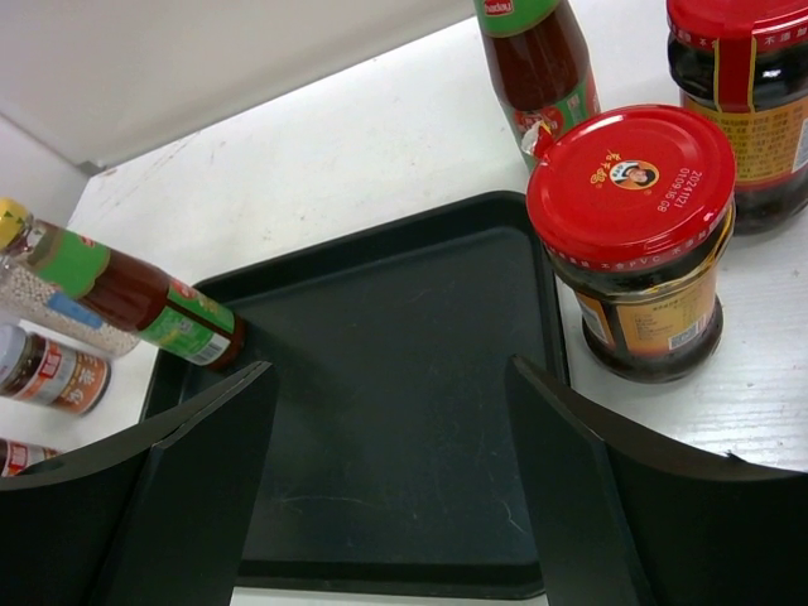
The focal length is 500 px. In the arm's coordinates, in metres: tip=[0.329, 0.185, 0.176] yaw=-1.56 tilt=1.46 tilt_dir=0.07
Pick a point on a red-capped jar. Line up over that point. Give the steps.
Red-capped jar: at (633, 211)
Where the gripper would land: (535, 480)
Error right in the image: about 0.079 m
Error up in the image: about 0.047 m
Image right, in the arm's axes = (cos(yaw), sin(yaw)) = (cos(-1.56), sin(-1.56)) = (0.011, -1.000)
Image up, in the arm's axes = (-sin(yaw), cos(yaw)) = (1.000, 0.011)
Move = error right * image right + error up * image up = 0.079 * (0.011, -1.000) + 0.047 * (1.000, 0.011) = (0.048, -0.078) m
New position = tip + move = (0.329, 0.185) + (0.048, -0.078) = (0.377, 0.107) m
Distance to move = sqrt(0.048^2 + (-0.078)^2) = 0.092 m
Lined up before the move (within 0.02 m)? 0.092 >= 0.02, so no
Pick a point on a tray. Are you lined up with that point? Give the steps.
Tray: at (392, 327)
Where the gripper would land: (535, 480)
Error right in the image: about -0.084 m
Error up in the image: about 0.114 m
Image right, in the arm's axes = (cos(yaw), sin(yaw)) = (cos(-1.56), sin(-1.56)) = (0.011, -1.000)
Image up, in the arm's axes = (-sin(yaw), cos(yaw)) = (1.000, 0.011)
Move = error right * image right + error up * image up = -0.084 * (0.011, -1.000) + 0.114 * (1.000, 0.011) = (0.113, 0.085) m
New position = tip + move = (0.329, 0.185) + (0.113, 0.085) = (0.442, 0.270) m
Distance to move = sqrt(0.113^2 + 0.085^2) = 0.141 m
Lined up (within 0.02 m)? 0.141 >= 0.02, so no
